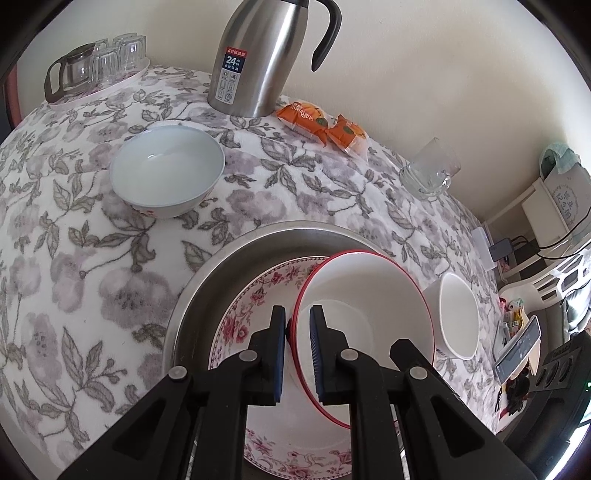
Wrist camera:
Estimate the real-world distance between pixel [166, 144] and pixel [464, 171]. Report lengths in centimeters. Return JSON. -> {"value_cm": 67.3}
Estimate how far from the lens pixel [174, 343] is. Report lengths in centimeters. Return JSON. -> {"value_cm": 11.0}
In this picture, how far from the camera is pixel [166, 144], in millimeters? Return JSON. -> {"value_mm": 193}
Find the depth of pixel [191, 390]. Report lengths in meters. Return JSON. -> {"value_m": 0.061}
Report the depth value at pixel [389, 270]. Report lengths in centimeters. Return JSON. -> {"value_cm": 15.4}
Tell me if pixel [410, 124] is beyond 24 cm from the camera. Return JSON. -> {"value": true}
